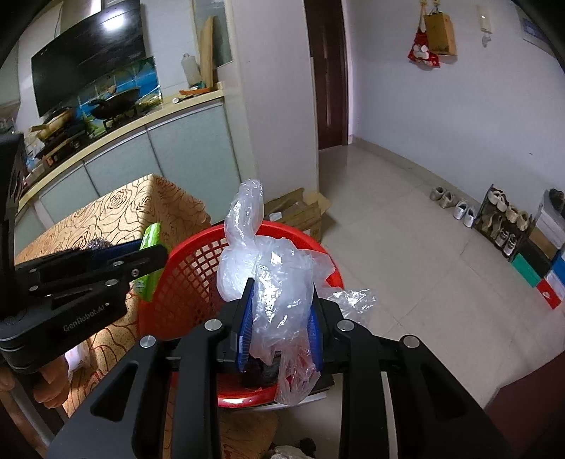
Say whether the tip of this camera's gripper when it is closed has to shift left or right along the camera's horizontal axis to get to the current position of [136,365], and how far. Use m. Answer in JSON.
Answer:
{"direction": "left", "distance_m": 0.048}

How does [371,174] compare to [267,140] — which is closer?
[267,140]

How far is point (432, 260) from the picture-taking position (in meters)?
0.96

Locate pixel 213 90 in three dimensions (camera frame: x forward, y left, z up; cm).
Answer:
(85.8, 32.6, 68.4)

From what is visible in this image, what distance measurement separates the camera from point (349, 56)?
149.2 centimetres

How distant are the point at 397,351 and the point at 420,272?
1093 mm

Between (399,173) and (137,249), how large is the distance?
1918 millimetres

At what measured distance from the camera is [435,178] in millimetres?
1412

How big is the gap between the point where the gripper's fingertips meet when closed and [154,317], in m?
0.15

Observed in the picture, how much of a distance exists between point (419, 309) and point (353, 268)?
38.8cm

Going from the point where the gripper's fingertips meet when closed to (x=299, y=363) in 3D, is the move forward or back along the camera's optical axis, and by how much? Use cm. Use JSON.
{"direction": "back", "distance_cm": 1.9}

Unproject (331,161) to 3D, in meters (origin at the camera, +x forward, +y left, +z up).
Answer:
(1.843, -0.451, 0.634)

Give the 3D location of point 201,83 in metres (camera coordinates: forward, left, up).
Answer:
(0.871, 0.407, 0.759)

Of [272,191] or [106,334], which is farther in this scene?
[272,191]

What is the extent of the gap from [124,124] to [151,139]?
0.20 metres

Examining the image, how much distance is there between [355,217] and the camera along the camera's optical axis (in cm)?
126.7

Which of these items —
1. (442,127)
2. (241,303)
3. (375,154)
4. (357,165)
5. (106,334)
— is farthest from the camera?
(375,154)

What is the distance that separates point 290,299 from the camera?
0.10 meters

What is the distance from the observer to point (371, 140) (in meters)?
1.90

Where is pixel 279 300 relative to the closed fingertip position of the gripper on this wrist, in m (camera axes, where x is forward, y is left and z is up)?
(-0.031, 0.002, 0.004)

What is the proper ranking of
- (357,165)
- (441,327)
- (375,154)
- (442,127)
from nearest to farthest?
1. (441,327)
2. (442,127)
3. (357,165)
4. (375,154)

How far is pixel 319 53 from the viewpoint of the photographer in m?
1.42

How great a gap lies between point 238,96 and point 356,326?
0.86m

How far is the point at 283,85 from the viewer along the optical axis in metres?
0.71

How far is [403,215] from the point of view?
1.23 m

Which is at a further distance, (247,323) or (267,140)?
(267,140)

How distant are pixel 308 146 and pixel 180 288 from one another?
34.21 inches
